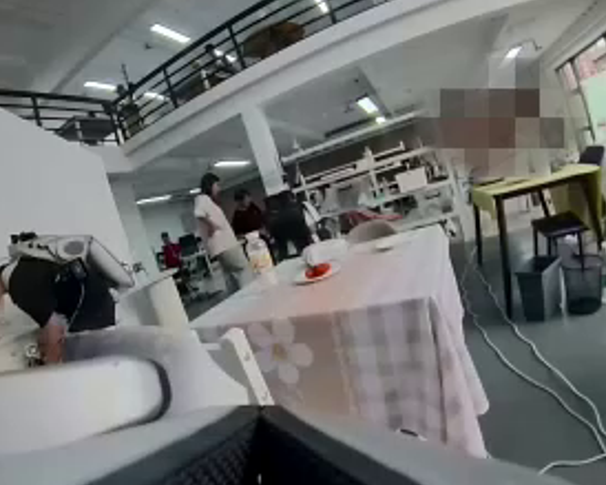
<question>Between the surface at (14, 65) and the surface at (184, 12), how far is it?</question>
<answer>about 3.18 meters</answer>
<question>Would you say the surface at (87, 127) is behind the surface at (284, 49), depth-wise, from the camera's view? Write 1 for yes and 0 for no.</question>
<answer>1</answer>
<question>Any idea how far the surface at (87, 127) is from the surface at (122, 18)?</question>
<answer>about 1.89 meters</answer>
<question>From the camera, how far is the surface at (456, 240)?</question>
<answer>about 3.99 meters</answer>
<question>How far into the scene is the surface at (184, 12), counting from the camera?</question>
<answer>about 4.60 meters</answer>
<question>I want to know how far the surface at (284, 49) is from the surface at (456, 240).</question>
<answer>about 3.09 meters</answer>
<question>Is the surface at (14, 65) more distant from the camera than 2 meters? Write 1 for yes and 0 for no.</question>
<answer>1</answer>
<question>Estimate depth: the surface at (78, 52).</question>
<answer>about 4.49 meters</answer>
